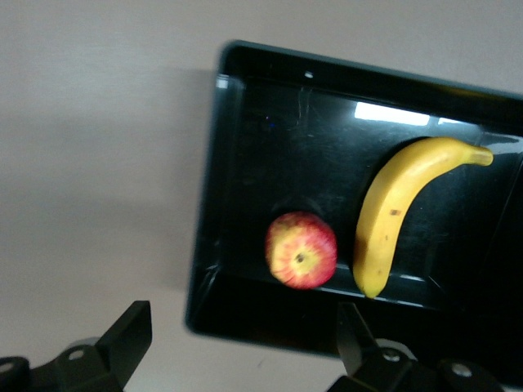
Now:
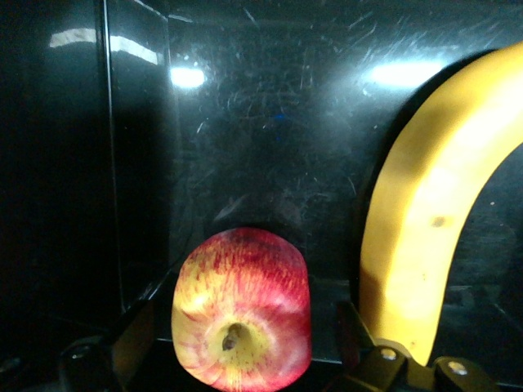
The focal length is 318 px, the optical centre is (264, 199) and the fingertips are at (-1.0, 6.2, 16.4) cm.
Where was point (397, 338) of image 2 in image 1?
[372, 269]
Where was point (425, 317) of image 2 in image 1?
[385, 258]
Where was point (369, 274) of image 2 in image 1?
[361, 237]
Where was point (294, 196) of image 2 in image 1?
[324, 197]
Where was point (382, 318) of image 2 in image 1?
[366, 258]
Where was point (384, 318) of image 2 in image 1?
[367, 258]
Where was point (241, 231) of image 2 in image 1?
[300, 212]
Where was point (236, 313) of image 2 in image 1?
[305, 246]
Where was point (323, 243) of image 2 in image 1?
[336, 223]
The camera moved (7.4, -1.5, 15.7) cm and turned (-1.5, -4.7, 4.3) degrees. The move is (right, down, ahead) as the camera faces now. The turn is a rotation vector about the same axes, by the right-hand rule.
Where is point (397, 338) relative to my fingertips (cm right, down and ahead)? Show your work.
Match in image 1: (372, 269)
Lens distortion: small
Without the rotation = (372, 269) rotated by (1.5, 4.7, -4.3) degrees = (406, 253)
Shift in y = 253 - 338 = -85 px
Pixels from centre = 253 - 199 = 54 px
Depth = (focal length * move down - pixels from centre * move ahead) / shift = (318 * (-1.5) - 54 * 15.7) / (-85) = (-477 - 847.8) / (-85) = -1324.8 / (-85) = 15.6 cm
Right of the camera ~ 6.6 cm
Down from the camera ~ 6.9 cm
Offset = (right, down, depth) - fingertips = (6.6, 6.9, 15.6) - (-1.0, 6.2, 16.4) = (7.6, 0.7, -0.8) cm
If I closed now, would that point be between the fingertips? no
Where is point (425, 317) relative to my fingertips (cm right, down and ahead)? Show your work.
Match in image 1: (385, 258)
Lens distortion: small
Without the rotation = (385, 258) rotated by (1.5, 4.7, -4.3) degrees = (419, 241)
Shift in y = 241 - 317 = -76 px
Pixels from centre = 241 - 199 = 42 px
Depth = (focal length * move down - pixels from centre * move ahead) / shift = (318 * (-1.5) - 42 * 15.7) / (-76) = (-477 - 659.4) / (-76) = -1136.4 / (-76) = 15.0 cm
Right of the camera = (x - centre x) * depth / focal length = (425 - 264) * 15.0 / 318 = 7.6 cm
Down from the camera = (y - centre y) * depth / focal length = (317 - 199) * 15.0 / 318 = 5.6 cm
Offset = (right, down, depth) - fingertips = (7.6, 5.6, 15.0) - (-1.0, 6.2, 16.4) = (8.6, -0.6, -1.4) cm
If I closed now, would that point be between the fingertips? no
